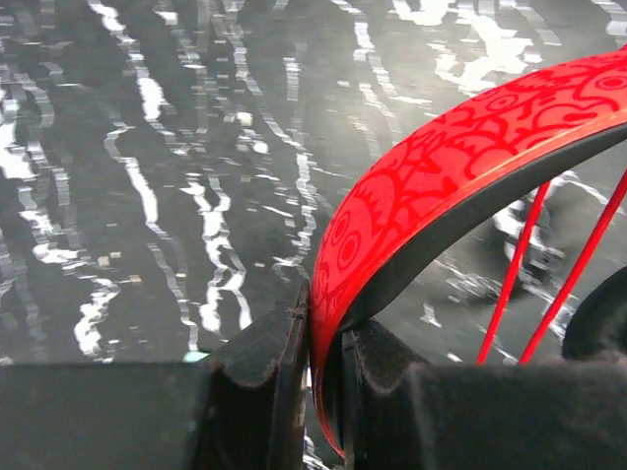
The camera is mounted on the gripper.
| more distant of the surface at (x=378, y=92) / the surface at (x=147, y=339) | surface at (x=147, y=339) |
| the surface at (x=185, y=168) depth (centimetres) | 30.3 |
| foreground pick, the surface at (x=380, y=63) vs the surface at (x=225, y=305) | surface at (x=380, y=63) |
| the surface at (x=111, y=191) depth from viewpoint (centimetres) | 31.6 |
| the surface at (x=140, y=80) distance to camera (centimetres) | 29.8 |
